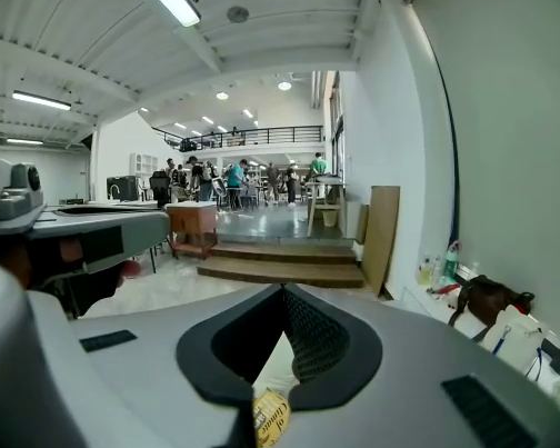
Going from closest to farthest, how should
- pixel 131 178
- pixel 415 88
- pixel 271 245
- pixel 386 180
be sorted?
pixel 415 88 < pixel 386 180 < pixel 271 245 < pixel 131 178

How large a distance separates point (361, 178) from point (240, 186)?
118.89 inches

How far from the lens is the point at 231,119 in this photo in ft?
12.97

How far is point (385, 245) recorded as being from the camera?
1.36m

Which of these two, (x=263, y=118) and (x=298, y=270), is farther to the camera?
(x=263, y=118)

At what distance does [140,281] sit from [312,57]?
3479mm

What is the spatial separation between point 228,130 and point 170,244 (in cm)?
347.5

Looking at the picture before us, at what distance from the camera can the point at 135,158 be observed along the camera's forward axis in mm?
3506

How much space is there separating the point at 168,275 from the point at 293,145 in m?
4.03

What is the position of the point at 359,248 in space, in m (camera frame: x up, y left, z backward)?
(-0.317, -0.975, -1.959)

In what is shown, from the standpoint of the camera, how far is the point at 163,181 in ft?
11.11

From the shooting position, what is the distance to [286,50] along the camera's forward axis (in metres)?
1.56

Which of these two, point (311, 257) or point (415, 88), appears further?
point (311, 257)

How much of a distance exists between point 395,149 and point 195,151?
500.0 cm

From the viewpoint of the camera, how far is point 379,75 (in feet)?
3.57

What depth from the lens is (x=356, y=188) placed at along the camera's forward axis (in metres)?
2.38

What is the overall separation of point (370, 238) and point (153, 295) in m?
2.30

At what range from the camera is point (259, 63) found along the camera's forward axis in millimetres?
1668

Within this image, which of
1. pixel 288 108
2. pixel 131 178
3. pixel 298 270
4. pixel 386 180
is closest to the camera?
pixel 386 180

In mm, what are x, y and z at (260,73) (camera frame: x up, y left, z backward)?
(2093, 283, -1794)

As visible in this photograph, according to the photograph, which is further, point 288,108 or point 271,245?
point 288,108

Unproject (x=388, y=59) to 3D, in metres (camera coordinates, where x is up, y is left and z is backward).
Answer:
(1.349, -0.927, -0.852)

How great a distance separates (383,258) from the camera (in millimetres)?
1355
